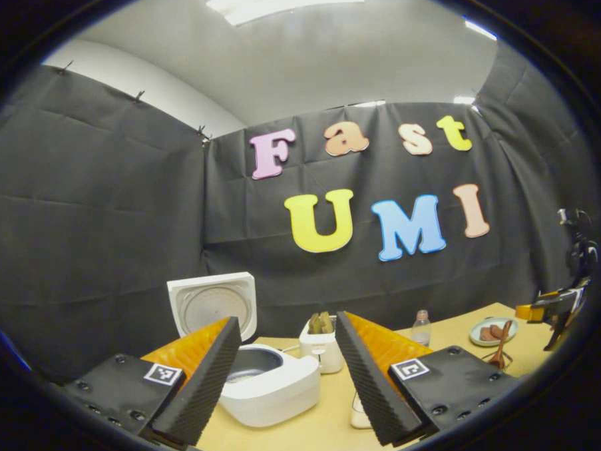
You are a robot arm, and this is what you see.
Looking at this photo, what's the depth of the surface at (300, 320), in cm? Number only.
95.7
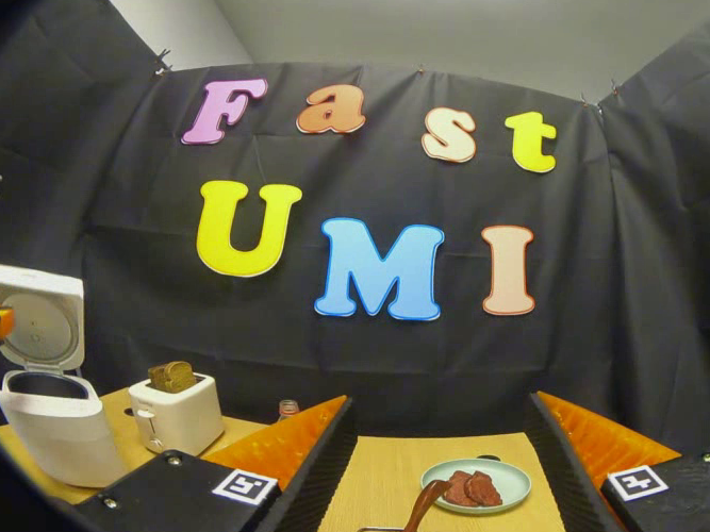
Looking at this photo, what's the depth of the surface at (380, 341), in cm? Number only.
90.3
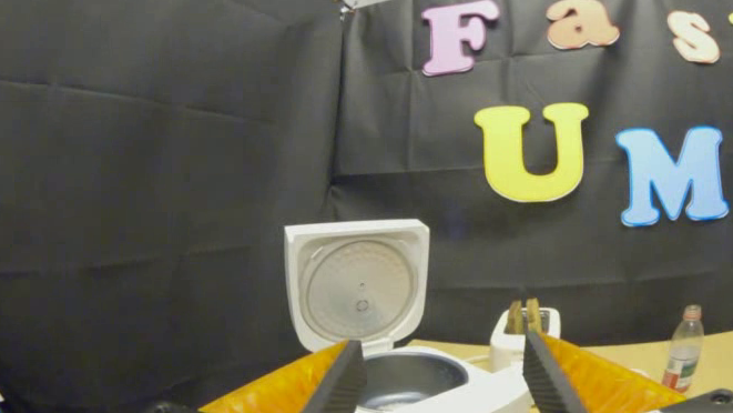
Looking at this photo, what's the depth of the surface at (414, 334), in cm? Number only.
106.0
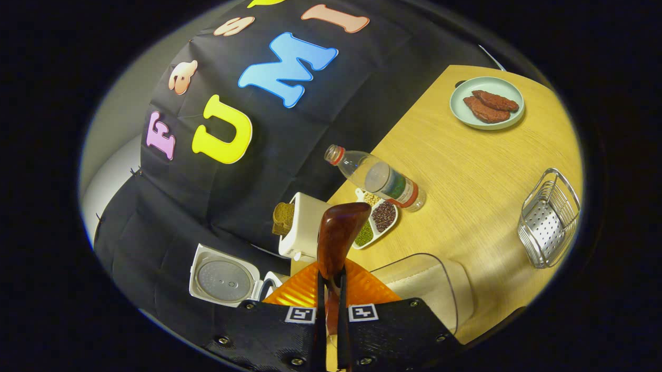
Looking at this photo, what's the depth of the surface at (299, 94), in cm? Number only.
54.6
